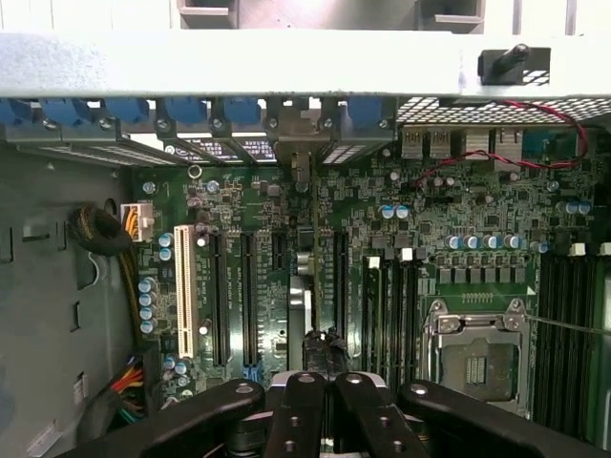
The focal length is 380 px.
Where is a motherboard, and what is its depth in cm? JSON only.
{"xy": [430, 269], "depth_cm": 25.6}
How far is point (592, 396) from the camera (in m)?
0.265
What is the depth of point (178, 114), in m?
0.128
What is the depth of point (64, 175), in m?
0.184
